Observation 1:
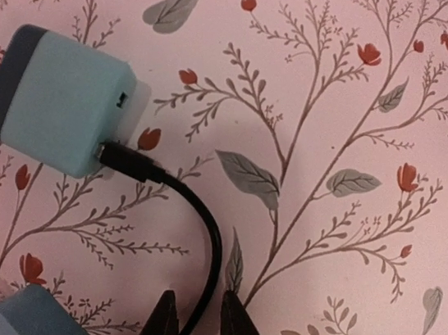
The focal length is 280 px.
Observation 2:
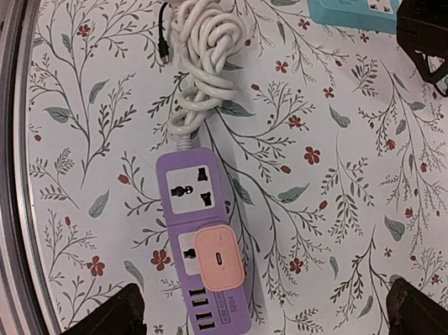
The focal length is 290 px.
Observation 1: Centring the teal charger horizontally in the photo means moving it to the right.
